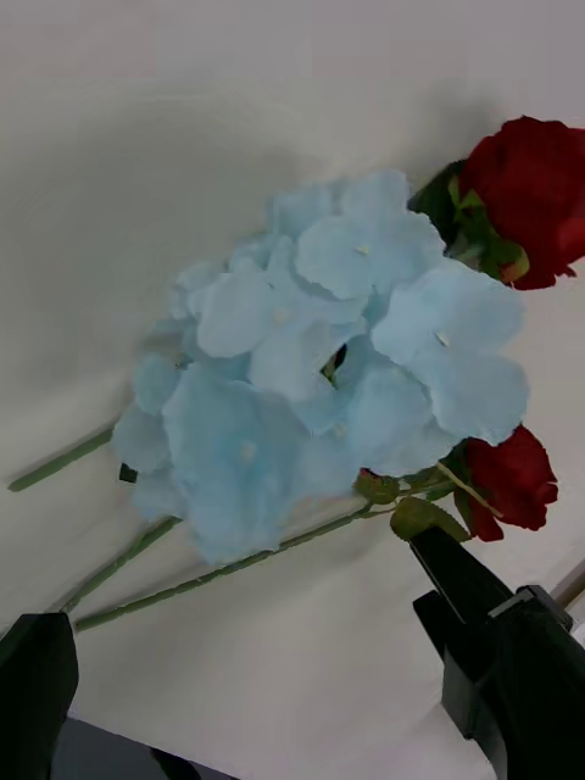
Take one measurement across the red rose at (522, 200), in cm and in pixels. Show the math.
Actual span ~ 8.5 cm
Edge pixels: (522, 117), (522, 288)
Apparent span = 288 - 117 = 171 px
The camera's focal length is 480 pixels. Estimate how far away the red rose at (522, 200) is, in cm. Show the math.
Distance from the camera = focal length * actual span / apparent span = 480 * 8.5 / 171 = 23.9 cm
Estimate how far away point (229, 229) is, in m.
0.234
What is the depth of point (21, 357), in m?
0.216
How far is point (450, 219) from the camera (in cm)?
27.2
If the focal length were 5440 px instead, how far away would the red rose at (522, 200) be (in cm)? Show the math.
Distance from the camera = focal length * actual span / apparent span = 5440 * 8.5 / 171 = 270.4 cm
